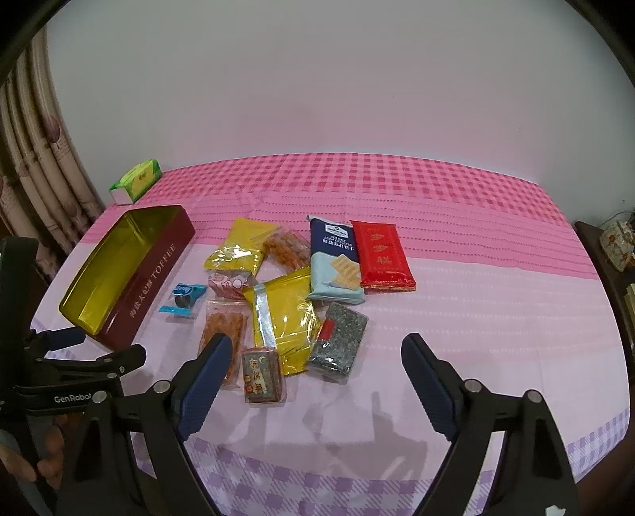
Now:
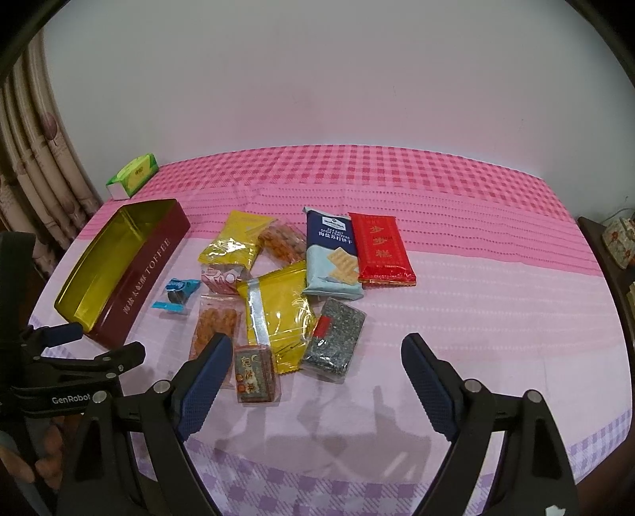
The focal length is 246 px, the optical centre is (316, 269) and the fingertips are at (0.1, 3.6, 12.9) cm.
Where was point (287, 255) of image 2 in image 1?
[292, 261]
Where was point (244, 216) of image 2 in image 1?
[248, 223]
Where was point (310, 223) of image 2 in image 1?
[313, 231]
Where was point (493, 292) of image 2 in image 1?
[490, 296]
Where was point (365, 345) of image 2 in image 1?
[367, 348]
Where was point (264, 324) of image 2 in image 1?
[270, 328]
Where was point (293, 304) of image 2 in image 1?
[298, 308]
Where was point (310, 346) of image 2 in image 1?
[315, 348]
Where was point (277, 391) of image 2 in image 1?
[283, 392]
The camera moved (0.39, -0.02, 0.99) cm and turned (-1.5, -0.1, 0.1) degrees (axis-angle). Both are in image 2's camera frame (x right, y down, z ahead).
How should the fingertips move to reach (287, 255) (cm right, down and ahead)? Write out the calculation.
Same point in image 1: (292, 261)
Lens distortion: small
With the camera's turn undone = (292, 261) rotated by (1.5, 0.1, -0.1) degrees = (292, 255)
Disparity in x = 292 - 287 = 5 px, too small to triangulate
Depth ≈ 25.5 cm
Right of the camera = (x - centre x) * depth / focal length = (287 - 316) * 25.5 / 246 = -3.0 cm
Down from the camera = (y - centre y) * depth / focal length = (255 - 269) * 25.5 / 246 = -1.5 cm
From the fingertips = (right, down, depth) - fingertips = (-3.0, -1.5, 25.5) - (0.1, 3.6, 12.9) = (-3.1, -5.1, 12.6) cm
Between the fingers? no
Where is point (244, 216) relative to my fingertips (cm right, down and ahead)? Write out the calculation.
Same point in image 1: (248, 223)
Lens distortion: small
With the camera's turn undone = (248, 223) rotated by (1.5, 0.1, -0.1) degrees = (248, 216)
Disparity in x = 248 - 244 = 4 px, too small to triangulate
Depth ≈ 31.3 cm
Right of the camera ≈ -9.6 cm
Down from the camera ≈ -7.1 cm
From the fingertips = (right, down, depth) - fingertips = (-9.6, -7.1, 31.3) - (0.1, 3.6, 12.9) = (-9.7, -10.7, 18.4) cm
Between the fingers? no
